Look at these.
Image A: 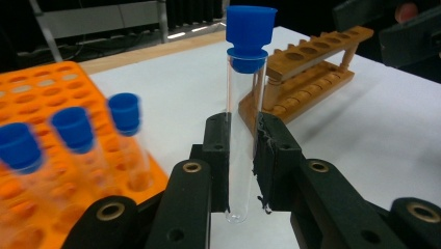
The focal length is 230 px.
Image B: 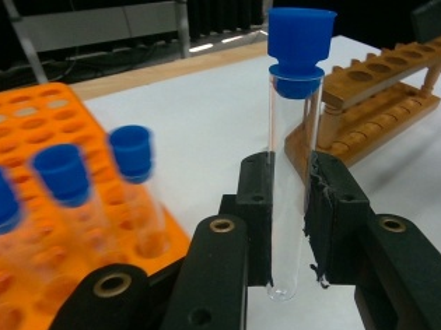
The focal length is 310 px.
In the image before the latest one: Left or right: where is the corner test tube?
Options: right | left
left
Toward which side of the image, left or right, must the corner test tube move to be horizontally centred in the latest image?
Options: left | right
right
